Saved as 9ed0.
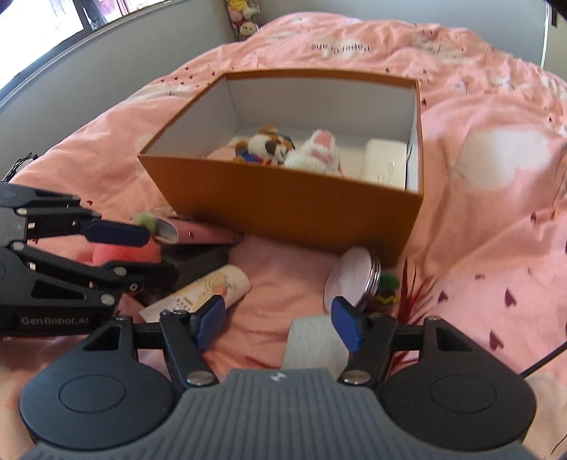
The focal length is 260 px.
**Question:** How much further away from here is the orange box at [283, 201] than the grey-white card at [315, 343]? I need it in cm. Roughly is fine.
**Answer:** Around 5 cm.

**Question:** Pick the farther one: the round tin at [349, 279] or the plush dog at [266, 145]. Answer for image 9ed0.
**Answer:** The plush dog.

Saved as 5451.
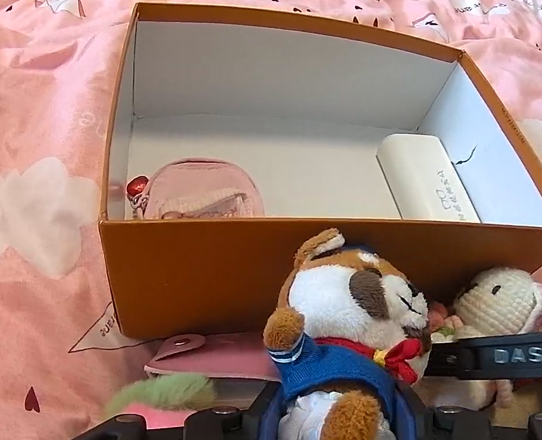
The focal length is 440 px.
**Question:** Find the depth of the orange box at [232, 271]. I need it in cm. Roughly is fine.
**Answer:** Around 22 cm.

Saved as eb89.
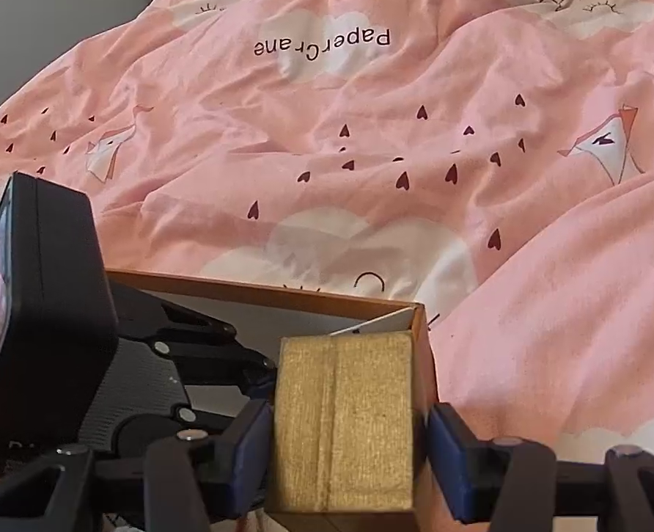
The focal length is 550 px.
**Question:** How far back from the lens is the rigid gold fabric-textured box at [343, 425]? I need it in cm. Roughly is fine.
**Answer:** Around 12 cm.

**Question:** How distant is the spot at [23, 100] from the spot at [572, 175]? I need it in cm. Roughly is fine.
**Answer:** Around 75 cm.

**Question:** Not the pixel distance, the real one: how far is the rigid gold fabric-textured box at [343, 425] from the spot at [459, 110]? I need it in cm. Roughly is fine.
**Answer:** Around 44 cm.

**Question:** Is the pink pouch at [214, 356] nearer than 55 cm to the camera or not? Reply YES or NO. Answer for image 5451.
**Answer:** YES.

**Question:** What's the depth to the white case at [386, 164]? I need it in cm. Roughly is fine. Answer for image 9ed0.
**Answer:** Around 30 cm.

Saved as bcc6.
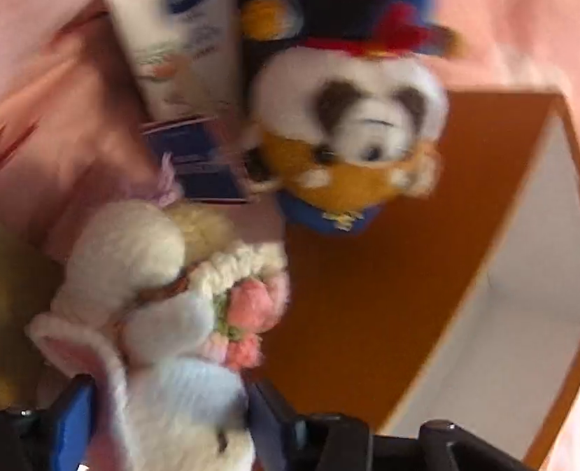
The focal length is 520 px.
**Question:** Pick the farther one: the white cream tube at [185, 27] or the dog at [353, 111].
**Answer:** The white cream tube.

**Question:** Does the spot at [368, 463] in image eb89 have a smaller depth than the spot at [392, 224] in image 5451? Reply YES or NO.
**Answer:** YES.

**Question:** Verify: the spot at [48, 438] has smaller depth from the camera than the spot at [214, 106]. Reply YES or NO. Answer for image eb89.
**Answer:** YES.

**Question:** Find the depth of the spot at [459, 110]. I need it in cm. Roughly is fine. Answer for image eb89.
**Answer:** Around 50 cm.

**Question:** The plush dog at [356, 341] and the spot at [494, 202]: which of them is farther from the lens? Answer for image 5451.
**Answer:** The spot at [494, 202].

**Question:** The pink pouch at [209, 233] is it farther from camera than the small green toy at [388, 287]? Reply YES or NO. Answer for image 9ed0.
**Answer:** YES.

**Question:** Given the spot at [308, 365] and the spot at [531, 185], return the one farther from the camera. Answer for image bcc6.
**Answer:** The spot at [531, 185].

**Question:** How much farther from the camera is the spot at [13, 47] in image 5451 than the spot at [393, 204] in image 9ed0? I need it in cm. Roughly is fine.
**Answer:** 23 cm.

